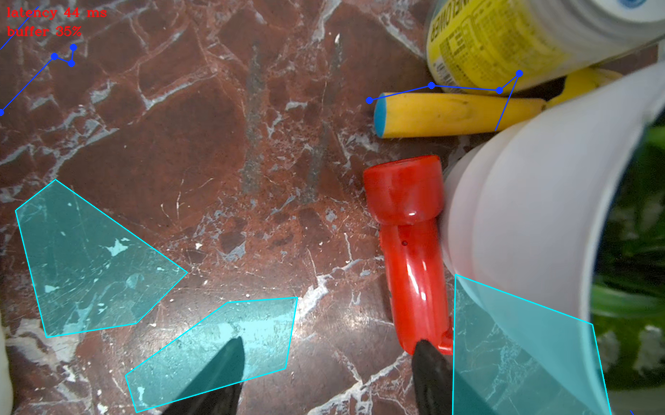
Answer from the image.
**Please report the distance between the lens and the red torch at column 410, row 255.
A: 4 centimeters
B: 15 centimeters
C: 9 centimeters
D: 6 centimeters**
B

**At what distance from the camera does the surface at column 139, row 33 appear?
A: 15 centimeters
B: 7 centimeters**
A

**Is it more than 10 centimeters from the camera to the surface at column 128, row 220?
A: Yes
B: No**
A

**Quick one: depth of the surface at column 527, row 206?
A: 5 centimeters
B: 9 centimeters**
B

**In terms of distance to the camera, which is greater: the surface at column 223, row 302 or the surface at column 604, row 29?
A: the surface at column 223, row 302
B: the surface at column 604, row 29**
A

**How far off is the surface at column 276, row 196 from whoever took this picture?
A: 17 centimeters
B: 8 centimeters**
A

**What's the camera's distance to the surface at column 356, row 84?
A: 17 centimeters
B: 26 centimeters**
A

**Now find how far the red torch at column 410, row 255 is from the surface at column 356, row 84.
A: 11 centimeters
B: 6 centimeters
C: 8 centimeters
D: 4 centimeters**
A

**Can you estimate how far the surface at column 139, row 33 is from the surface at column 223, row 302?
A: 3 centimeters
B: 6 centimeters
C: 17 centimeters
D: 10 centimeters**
C

